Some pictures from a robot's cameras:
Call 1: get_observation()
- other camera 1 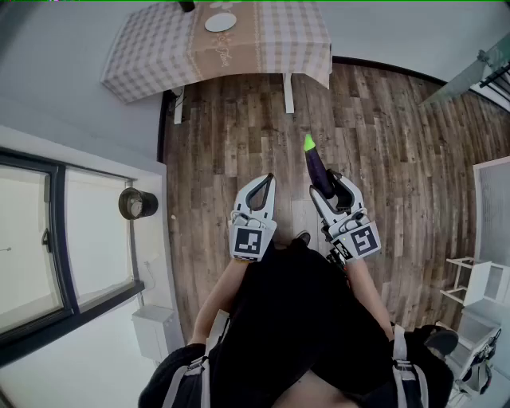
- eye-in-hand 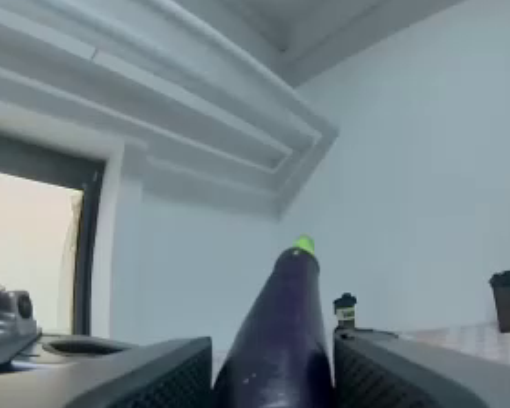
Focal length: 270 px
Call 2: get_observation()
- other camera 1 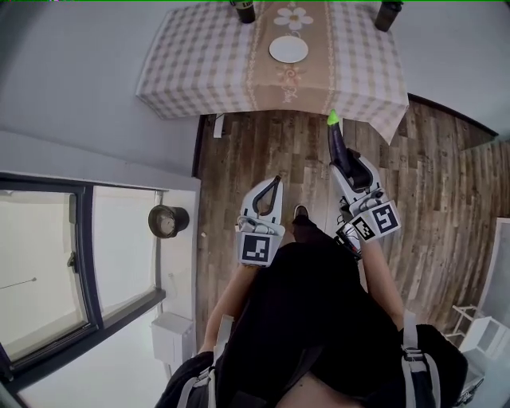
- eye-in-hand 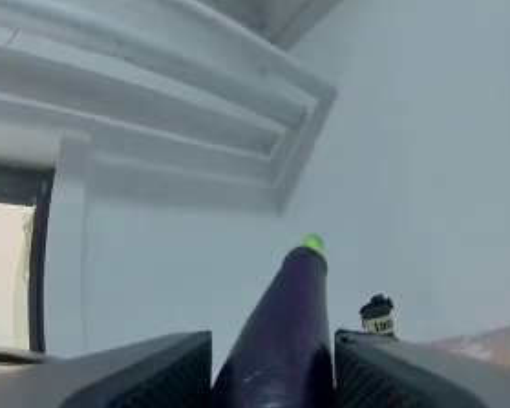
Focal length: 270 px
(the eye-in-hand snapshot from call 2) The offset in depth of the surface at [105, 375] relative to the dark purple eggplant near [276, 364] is -0.1 feet.
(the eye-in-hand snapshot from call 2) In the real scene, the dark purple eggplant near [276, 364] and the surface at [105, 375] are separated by 0.2 feet, point to point.
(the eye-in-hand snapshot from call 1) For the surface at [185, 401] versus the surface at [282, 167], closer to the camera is the surface at [185, 401].
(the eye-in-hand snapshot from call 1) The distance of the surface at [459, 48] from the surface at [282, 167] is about 4.4 feet.
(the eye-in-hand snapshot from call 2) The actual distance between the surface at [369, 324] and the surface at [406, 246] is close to 1.2 feet.
